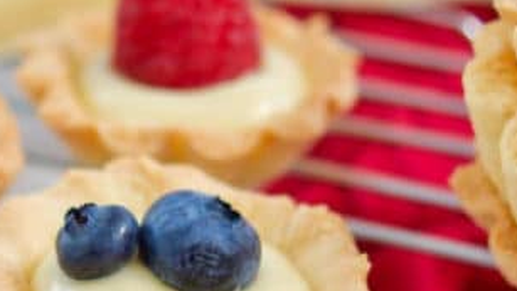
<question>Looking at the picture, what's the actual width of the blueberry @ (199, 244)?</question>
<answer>1.5 cm.</answer>
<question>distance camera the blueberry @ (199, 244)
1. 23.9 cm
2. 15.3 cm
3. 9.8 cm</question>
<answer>1</answer>
